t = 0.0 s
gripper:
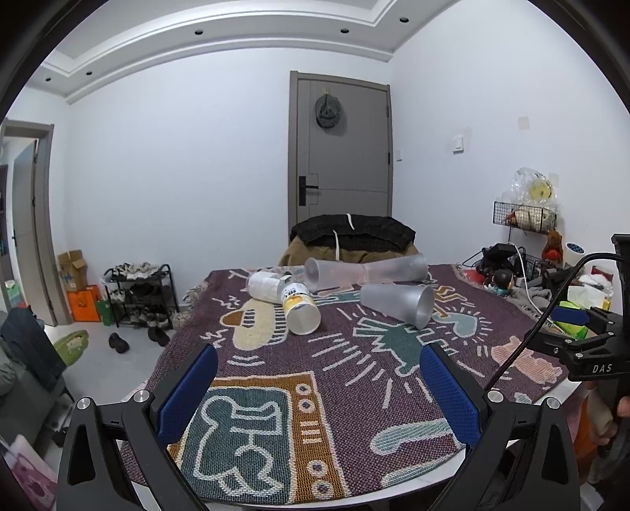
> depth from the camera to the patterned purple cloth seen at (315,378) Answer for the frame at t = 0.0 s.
31.9 cm
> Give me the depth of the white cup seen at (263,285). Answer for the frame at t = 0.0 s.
54.1 cm
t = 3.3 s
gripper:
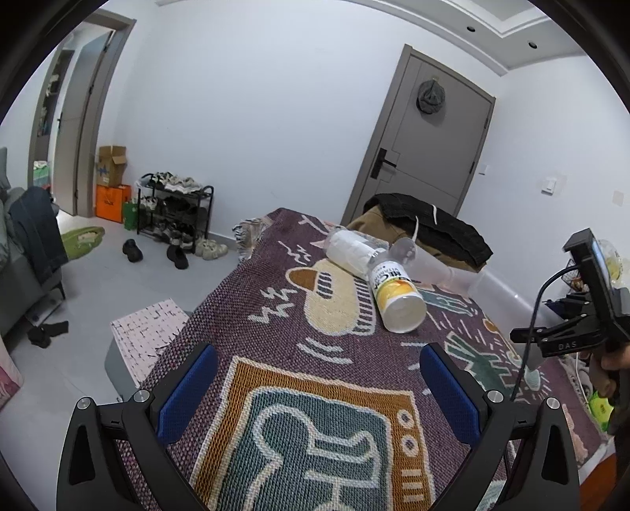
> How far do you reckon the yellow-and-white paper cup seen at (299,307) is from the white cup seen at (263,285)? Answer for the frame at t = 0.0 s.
15.9 cm
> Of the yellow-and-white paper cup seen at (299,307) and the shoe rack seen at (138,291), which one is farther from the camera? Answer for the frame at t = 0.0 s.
the shoe rack
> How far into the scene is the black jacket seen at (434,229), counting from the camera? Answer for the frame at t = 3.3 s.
78.6 cm
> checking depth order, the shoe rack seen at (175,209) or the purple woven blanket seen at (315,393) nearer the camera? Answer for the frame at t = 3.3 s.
the purple woven blanket
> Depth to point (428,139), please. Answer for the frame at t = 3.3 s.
149.6 cm
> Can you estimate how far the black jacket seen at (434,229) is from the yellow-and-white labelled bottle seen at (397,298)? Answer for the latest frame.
61.2 cm
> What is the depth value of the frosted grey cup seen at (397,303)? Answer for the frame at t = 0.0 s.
45.1 cm
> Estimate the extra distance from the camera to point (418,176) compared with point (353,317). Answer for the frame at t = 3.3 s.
131.6 cm
